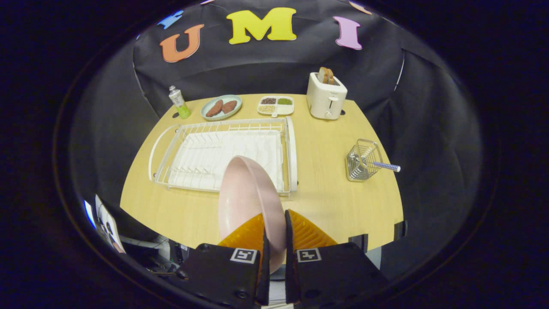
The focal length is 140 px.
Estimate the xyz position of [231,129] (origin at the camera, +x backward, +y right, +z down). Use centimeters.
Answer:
(-49.7, -17.7, -12.4)

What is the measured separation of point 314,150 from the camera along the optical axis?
0.452m

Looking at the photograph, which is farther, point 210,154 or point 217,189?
point 210,154

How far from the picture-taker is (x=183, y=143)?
451 millimetres

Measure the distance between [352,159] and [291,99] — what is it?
1.491 feet

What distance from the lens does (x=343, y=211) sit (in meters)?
0.320

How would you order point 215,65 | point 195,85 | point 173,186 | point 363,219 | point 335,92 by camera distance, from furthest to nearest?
point 195,85, point 215,65, point 335,92, point 173,186, point 363,219

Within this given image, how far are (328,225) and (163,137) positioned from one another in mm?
779

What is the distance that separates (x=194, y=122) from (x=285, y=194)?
0.555 meters

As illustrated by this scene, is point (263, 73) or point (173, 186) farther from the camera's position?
point (263, 73)

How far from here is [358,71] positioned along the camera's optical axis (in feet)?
1.790

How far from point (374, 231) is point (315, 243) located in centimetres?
35.3

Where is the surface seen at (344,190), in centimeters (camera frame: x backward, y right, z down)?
(-36.1, 19.3, 10.9)

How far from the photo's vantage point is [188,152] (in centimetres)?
42.9

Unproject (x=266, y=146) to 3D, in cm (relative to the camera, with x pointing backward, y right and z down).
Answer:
(-44.1, -3.9, -4.3)

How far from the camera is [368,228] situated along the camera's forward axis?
0.903 ft

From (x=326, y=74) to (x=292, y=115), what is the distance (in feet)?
0.856

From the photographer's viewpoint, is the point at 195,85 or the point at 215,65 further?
the point at 195,85

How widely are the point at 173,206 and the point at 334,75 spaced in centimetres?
101.7

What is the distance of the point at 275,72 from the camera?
2.044ft

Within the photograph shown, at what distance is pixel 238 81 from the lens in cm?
66.1

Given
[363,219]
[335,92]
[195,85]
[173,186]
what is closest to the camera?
[363,219]

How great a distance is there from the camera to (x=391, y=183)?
356mm
